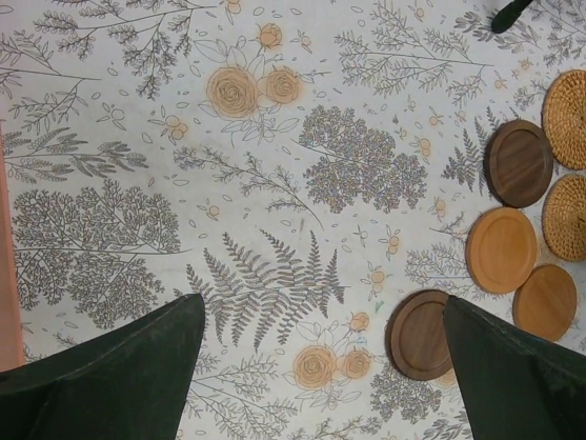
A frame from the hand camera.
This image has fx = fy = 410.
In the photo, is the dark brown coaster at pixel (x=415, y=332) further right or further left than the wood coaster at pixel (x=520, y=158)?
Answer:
left
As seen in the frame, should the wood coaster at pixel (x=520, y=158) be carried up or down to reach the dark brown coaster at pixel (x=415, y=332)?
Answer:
down
